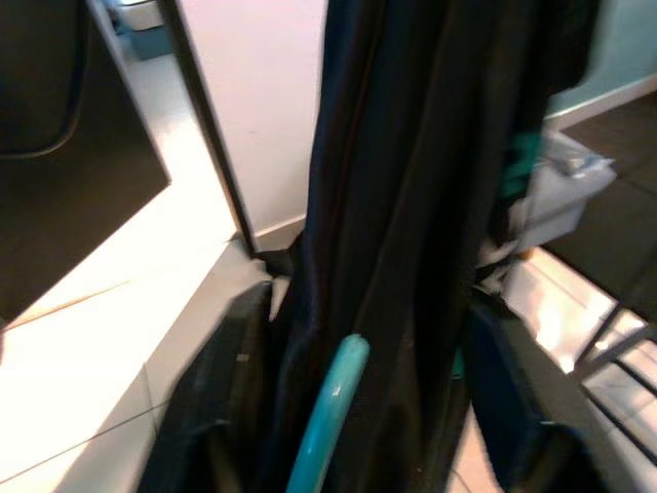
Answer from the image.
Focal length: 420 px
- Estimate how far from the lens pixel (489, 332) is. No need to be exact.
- 85 millimeters
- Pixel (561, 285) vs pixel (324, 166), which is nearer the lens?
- pixel (324, 166)
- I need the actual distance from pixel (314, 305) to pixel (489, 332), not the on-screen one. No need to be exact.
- 37 millimeters
